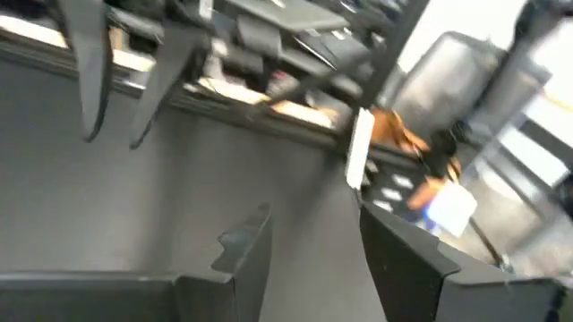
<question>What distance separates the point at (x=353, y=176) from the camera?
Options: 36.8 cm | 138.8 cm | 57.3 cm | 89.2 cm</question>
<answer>57.3 cm</answer>
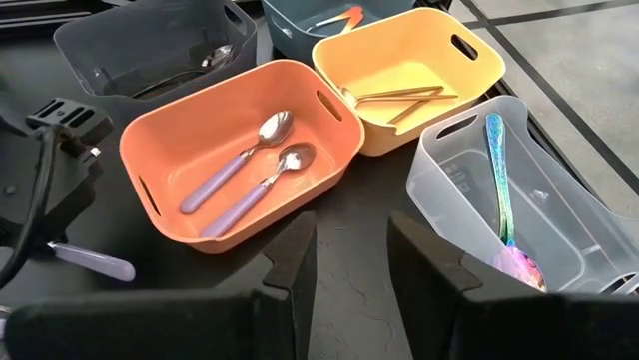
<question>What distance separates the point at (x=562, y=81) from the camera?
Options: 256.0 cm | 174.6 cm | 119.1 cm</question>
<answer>174.6 cm</answer>
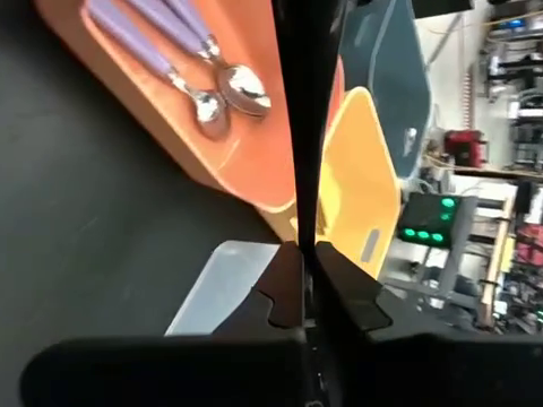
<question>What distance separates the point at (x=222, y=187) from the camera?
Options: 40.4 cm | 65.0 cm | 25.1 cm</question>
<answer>25.1 cm</answer>
